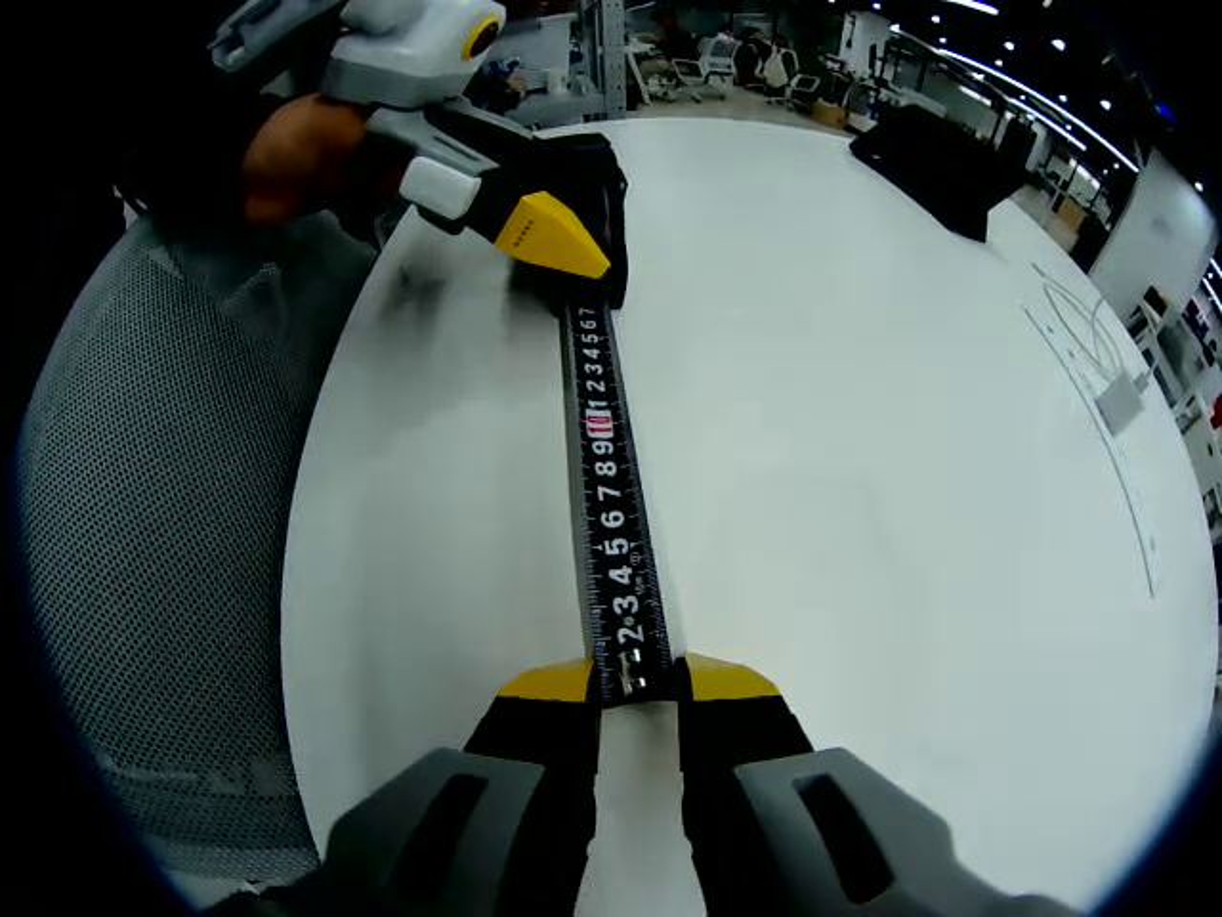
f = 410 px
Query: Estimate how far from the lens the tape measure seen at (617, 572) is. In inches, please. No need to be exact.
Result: 5
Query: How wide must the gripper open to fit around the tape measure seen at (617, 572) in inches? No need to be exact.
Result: 1
